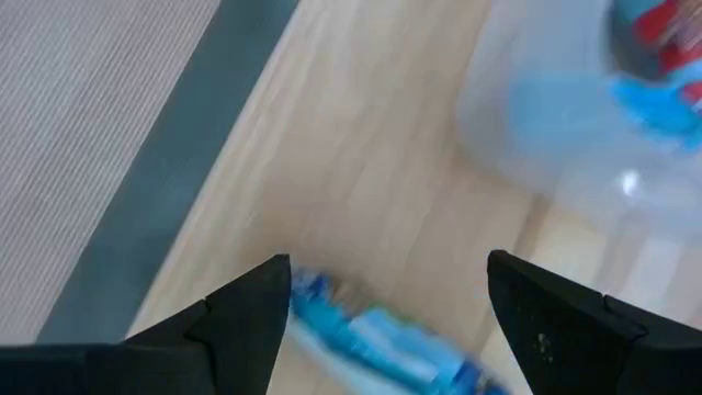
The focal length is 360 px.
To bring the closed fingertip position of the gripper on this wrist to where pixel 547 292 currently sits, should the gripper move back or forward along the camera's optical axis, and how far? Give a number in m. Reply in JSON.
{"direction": "back", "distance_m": 0.032}

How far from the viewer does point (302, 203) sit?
0.146 m

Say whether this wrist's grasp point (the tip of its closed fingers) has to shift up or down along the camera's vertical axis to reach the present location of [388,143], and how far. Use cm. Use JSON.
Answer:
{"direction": "up", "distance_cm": 4.4}

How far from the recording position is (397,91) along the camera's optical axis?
0.508 ft

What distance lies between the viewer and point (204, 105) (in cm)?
13.8

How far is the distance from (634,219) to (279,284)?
0.188 metres

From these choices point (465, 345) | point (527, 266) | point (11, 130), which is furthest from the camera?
point (465, 345)

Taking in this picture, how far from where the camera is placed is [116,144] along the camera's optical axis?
5.17 inches

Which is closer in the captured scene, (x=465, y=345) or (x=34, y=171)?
(x=34, y=171)

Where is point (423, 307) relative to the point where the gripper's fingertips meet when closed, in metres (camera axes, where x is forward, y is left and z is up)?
(0.048, -0.021, -0.028)

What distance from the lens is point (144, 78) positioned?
0.437 ft

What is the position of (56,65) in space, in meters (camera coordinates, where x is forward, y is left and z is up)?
(0.127, 0.108, 0.049)

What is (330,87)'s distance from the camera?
148 millimetres

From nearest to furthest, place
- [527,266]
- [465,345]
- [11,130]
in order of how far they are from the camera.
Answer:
1. [527,266]
2. [11,130]
3. [465,345]

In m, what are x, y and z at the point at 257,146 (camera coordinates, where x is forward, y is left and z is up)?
(0.142, 0.039, 0.022)

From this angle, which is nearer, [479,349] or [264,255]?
[264,255]

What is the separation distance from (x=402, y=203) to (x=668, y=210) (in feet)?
0.492

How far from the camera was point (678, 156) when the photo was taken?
186 millimetres

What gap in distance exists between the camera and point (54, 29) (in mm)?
127

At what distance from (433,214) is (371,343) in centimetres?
6.2

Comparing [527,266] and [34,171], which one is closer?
[527,266]

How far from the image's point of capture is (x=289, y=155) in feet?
0.476

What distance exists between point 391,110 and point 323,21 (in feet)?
0.153

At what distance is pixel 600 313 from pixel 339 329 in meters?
0.084

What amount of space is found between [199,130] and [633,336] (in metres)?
0.142

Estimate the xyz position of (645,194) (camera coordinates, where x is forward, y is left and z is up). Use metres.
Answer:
(0.184, -0.153, 0.003)

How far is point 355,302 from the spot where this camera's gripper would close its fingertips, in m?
0.038
